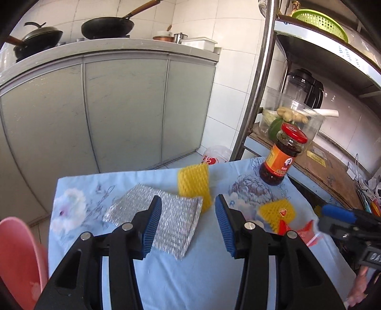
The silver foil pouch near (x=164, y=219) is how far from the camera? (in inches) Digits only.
7.3
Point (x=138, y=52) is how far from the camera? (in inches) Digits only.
18.1
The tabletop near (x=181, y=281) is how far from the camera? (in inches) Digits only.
5.4
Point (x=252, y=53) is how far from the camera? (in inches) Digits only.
23.8
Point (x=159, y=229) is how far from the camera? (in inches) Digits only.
7.0
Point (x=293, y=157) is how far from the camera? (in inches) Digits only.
9.7
